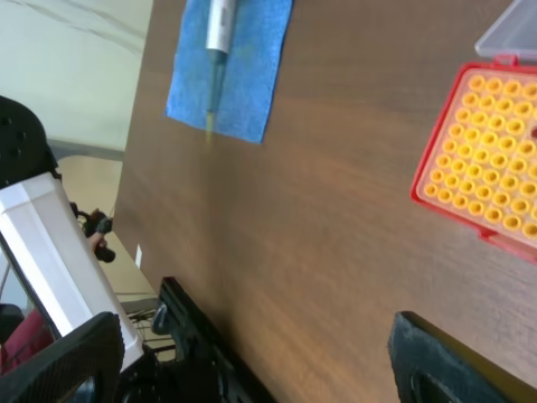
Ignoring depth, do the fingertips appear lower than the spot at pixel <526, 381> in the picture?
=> no
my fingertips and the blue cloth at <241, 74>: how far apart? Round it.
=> ~0.43 meters
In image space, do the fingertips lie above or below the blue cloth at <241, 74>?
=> below
